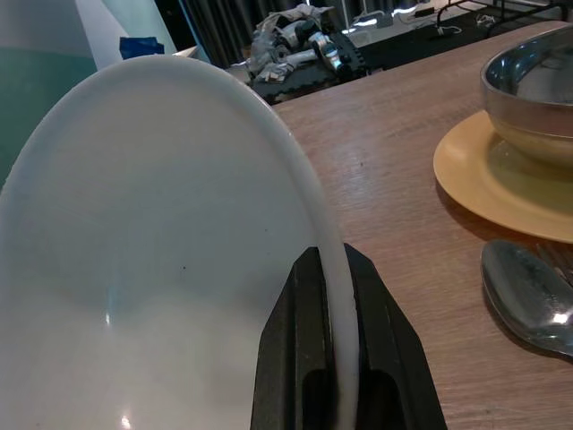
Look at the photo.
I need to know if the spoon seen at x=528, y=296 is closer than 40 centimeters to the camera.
yep
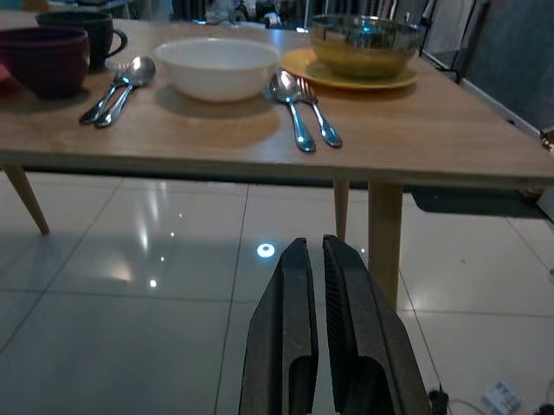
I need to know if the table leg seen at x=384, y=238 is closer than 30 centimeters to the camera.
nope
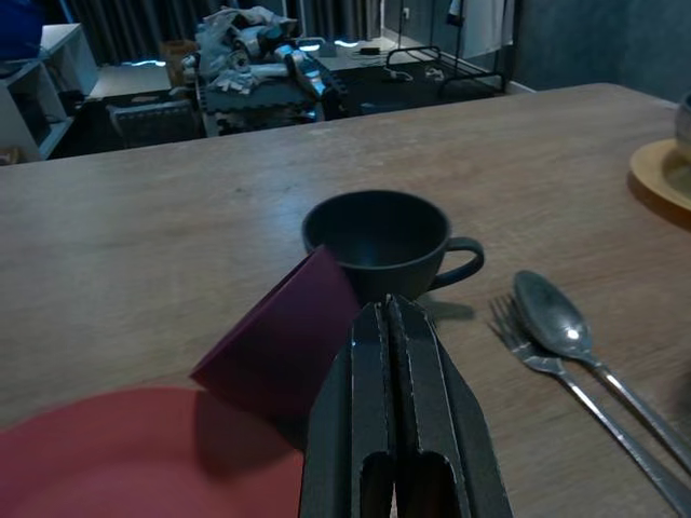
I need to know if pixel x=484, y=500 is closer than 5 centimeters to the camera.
nope
